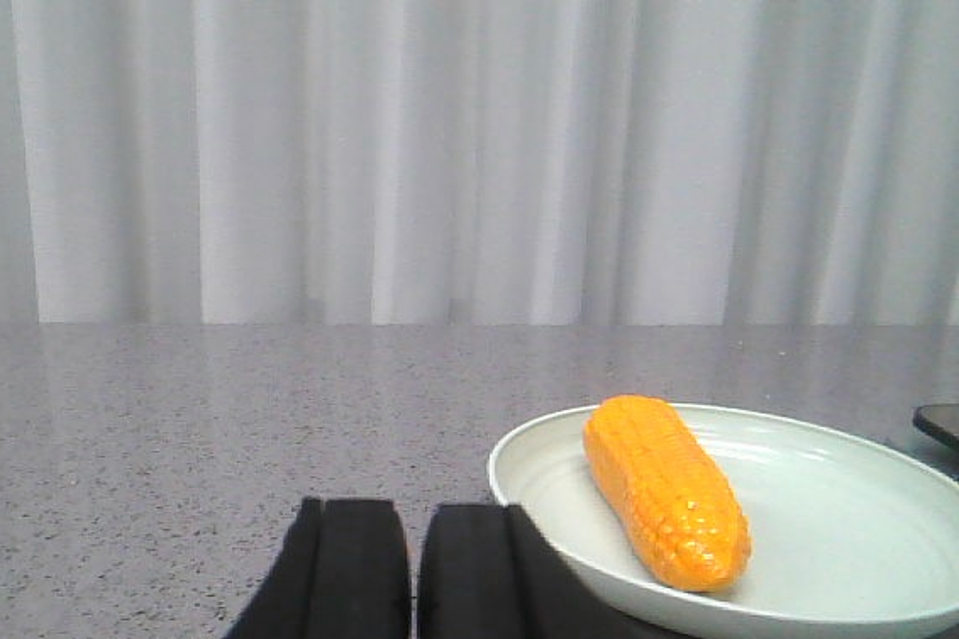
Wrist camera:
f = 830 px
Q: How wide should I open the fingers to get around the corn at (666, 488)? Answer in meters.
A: 0.044 m
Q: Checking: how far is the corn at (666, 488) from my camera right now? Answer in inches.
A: Its depth is about 12.6 in.
